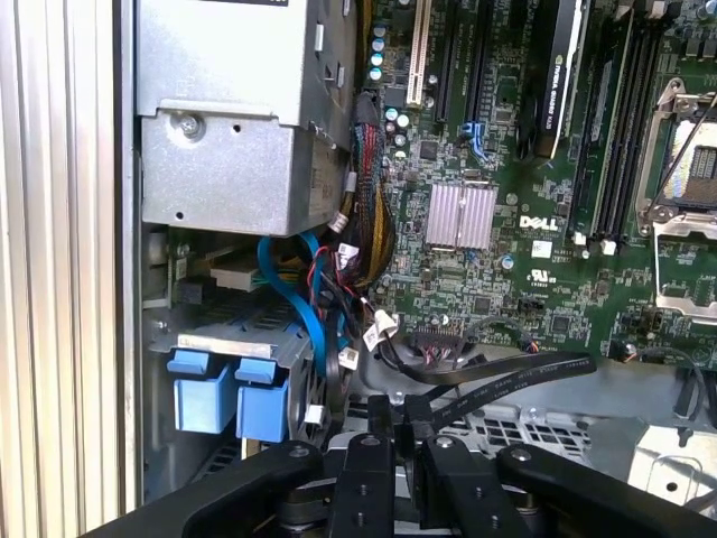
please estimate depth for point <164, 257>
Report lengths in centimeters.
It's about 20.7 centimeters away.
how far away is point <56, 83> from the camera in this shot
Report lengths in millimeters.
The depth is 169 millimeters.
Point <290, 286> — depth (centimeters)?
25.7 centimeters or so.
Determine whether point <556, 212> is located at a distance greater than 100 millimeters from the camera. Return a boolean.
True
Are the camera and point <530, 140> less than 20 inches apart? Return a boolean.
True
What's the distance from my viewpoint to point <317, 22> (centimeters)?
The camera is 17.9 centimeters from point <317, 22>.
